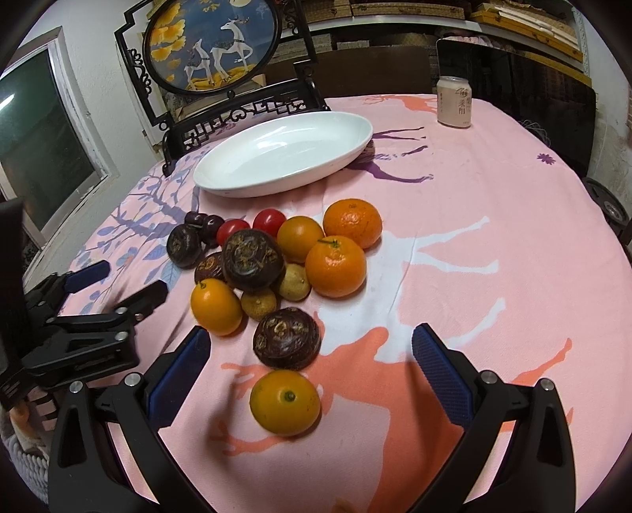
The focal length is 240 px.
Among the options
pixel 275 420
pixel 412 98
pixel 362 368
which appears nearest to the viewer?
pixel 275 420

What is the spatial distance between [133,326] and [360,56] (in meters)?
1.247

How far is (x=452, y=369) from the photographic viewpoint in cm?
7.2

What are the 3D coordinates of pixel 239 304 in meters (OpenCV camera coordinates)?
(-0.050, 0.032, 0.157)

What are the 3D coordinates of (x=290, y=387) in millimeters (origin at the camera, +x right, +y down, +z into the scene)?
(-10, 60, 101)

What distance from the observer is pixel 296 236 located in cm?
17.6

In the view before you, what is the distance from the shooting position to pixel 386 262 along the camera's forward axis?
0.575ft

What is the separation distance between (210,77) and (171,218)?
1.153ft

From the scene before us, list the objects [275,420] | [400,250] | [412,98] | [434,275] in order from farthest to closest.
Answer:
[412,98], [400,250], [434,275], [275,420]

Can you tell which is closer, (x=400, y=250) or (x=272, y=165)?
(x=400, y=250)

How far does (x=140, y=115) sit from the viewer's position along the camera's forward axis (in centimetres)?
97.3

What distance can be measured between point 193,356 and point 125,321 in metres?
0.062

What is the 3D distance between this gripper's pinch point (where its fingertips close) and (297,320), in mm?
14

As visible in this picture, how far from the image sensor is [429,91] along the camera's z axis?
2.725 ft

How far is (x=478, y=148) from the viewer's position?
0.856ft

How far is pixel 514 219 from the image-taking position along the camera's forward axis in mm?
167

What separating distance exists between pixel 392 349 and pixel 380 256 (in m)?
0.074

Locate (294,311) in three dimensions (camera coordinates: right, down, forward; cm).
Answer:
(-1.1, 3.3, 14.6)

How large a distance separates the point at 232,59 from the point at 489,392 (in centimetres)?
60.5

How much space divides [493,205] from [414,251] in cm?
10.9

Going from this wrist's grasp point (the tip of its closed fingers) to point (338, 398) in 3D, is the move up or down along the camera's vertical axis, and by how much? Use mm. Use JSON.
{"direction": "down", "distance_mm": 41}

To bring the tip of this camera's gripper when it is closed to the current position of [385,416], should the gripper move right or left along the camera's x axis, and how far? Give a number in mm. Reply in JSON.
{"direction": "right", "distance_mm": 38}

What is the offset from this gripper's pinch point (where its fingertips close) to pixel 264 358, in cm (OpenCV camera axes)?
(-2.9, 2.2, 0.1)

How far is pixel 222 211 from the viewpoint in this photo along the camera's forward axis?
0.271m

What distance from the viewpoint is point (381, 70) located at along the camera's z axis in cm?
83.9

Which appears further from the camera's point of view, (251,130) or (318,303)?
(251,130)
